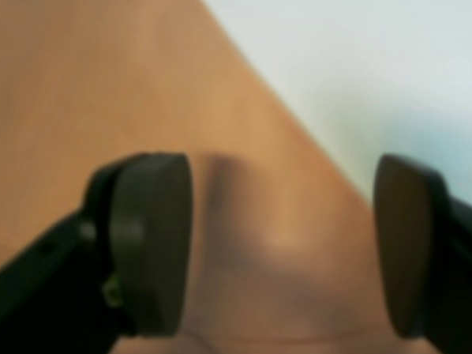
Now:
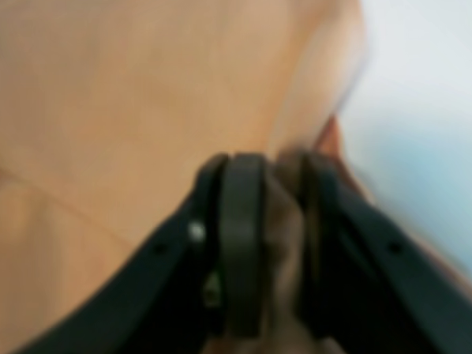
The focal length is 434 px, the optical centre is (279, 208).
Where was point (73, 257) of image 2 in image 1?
hidden
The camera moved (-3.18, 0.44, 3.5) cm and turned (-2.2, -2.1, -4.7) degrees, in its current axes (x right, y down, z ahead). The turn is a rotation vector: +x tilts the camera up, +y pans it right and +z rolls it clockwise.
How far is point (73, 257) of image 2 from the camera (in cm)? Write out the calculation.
In image 1: hidden, so can't triangulate
Depth ≈ 14.7 cm
